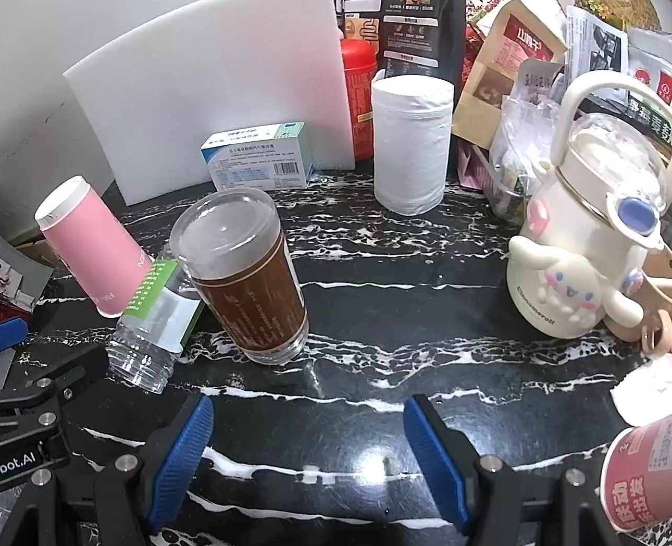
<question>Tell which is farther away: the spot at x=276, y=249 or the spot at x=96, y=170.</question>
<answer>spot at x=96, y=170</answer>
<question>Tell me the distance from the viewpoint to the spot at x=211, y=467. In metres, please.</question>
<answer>0.182</answer>
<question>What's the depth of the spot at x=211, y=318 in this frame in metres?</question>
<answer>0.266</answer>
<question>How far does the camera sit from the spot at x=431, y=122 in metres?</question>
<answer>0.251</answer>
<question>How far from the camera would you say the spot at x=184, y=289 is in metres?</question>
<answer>0.234</answer>
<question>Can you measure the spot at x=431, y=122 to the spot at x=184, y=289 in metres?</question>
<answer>0.251</answer>
